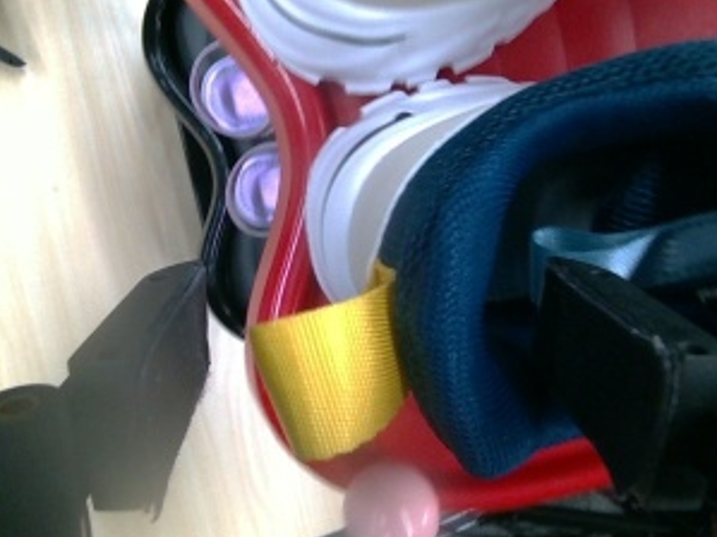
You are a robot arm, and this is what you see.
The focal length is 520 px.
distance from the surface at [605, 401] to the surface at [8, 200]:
46.3 cm
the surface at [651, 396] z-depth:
7.0 cm
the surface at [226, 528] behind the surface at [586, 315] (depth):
42.1 cm
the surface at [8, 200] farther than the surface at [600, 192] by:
27.4 cm
